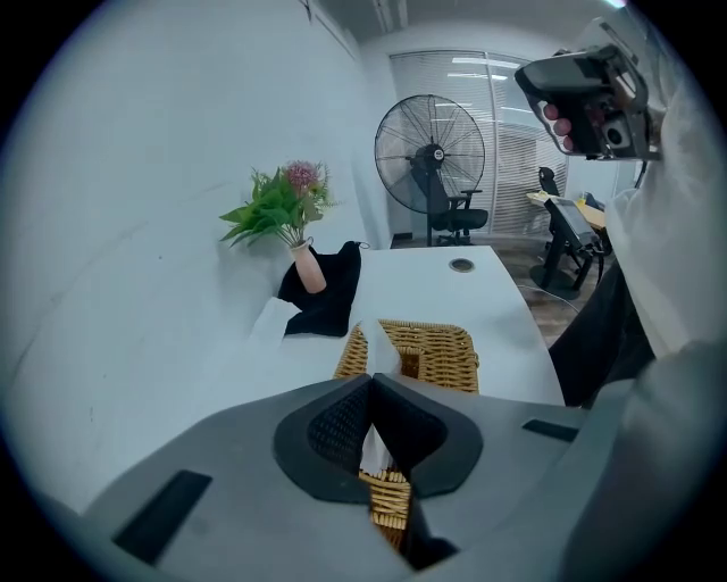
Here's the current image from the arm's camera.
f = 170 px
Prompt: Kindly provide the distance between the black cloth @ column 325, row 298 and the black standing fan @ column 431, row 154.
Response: around 1.125 m

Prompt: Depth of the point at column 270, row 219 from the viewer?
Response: around 0.276 m

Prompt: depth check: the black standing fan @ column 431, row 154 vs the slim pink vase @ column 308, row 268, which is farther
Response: the black standing fan

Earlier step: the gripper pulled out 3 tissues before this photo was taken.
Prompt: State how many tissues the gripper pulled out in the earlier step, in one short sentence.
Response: The gripper pulled out 3 tissues.

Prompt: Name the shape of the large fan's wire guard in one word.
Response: Round

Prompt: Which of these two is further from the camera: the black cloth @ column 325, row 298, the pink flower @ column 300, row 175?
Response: the black cloth

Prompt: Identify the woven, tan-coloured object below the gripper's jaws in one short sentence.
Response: It is a wicker basket.

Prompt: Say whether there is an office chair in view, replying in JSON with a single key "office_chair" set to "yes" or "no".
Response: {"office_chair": "yes"}

